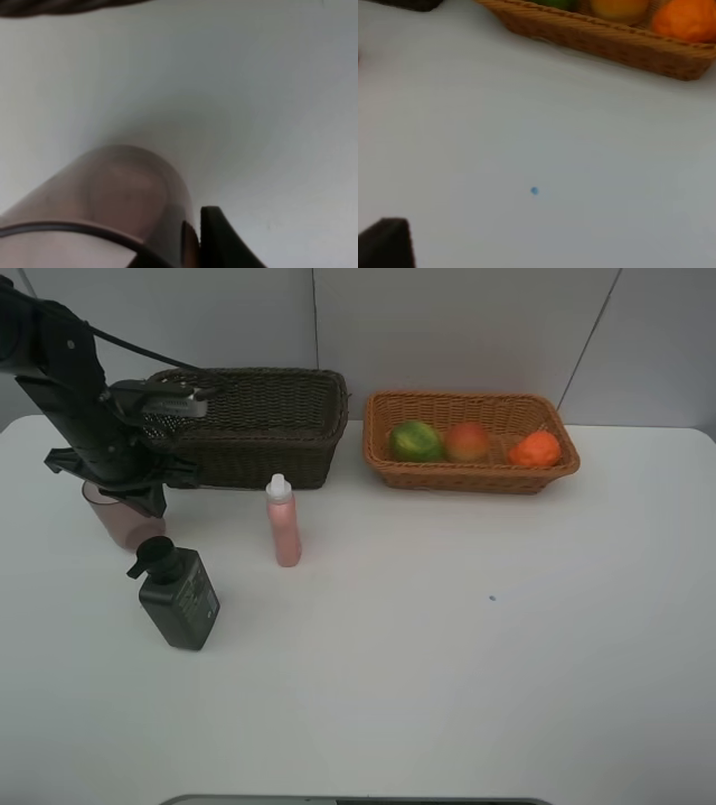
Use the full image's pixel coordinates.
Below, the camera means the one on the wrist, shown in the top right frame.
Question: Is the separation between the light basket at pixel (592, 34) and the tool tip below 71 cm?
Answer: yes

